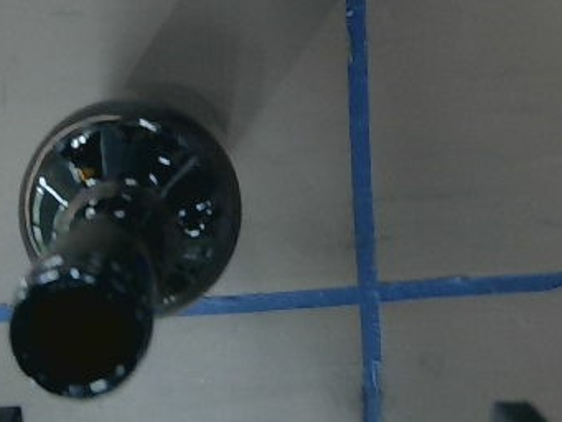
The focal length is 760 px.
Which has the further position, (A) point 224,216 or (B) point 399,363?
(B) point 399,363

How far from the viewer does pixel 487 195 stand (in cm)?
40.7

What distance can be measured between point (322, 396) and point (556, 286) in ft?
0.445

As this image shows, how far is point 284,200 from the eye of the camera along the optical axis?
1.304 ft

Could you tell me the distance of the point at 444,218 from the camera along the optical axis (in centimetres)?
40.8

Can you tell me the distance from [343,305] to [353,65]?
0.126 meters

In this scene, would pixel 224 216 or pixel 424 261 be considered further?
pixel 424 261

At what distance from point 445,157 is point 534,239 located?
2.54 inches

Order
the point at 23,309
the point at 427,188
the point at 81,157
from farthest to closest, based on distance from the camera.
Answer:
1. the point at 427,188
2. the point at 81,157
3. the point at 23,309

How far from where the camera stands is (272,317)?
41.1cm

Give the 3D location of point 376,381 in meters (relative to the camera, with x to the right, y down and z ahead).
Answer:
(0.050, 0.090, 0.425)

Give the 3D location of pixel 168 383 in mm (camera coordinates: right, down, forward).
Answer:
(-60, 92, 414)

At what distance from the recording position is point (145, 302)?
0.164 m

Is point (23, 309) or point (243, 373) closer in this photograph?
point (23, 309)

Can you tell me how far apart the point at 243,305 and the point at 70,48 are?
161 mm

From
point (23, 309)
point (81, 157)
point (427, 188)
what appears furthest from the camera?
point (427, 188)

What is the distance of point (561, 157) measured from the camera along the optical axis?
406 millimetres

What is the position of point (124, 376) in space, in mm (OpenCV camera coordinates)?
(-33, 35, 161)

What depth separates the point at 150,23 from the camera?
1.215 ft

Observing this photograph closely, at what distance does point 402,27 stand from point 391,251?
11.5cm

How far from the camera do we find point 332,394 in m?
0.424

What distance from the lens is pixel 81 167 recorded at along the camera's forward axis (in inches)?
10.01

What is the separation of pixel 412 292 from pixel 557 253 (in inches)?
3.05
